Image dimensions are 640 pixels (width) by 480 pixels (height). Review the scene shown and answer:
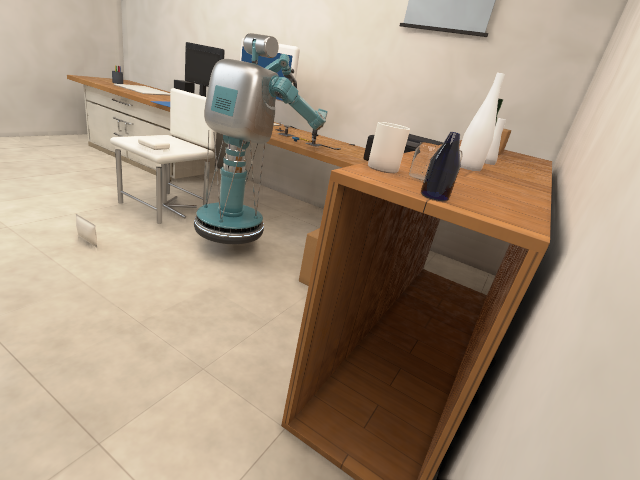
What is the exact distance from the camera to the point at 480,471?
644 millimetres

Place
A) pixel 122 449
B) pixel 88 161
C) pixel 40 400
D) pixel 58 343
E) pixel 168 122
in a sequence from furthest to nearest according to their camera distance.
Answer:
pixel 88 161, pixel 168 122, pixel 58 343, pixel 40 400, pixel 122 449

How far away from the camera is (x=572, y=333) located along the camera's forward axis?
458 millimetres

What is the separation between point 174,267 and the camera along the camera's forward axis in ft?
7.418

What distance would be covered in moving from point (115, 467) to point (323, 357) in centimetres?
77.4

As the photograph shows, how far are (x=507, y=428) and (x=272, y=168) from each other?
3597 millimetres

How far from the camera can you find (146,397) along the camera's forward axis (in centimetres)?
141.1

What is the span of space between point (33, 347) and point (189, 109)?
2.026 meters

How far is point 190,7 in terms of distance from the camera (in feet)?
12.806

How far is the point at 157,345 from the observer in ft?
5.448

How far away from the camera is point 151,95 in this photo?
3.617 meters

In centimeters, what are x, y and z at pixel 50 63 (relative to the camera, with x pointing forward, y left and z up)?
(406.5, 302.4, 198.1)

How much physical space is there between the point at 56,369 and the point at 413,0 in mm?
3190

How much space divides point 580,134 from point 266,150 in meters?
2.952

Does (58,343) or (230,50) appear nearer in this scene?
(58,343)

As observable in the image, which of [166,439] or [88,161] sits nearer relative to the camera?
[166,439]

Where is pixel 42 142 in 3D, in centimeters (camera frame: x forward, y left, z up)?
(402.6, 308.4, 108.4)

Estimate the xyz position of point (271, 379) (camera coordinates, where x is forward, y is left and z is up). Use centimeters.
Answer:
(160.2, 21.4, -61.7)

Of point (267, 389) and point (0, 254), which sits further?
point (0, 254)

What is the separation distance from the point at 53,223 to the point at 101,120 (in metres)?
1.971

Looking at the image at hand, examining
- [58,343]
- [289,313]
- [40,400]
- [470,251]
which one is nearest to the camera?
[40,400]

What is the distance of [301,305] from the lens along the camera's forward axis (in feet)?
7.024

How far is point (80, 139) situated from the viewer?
4395mm
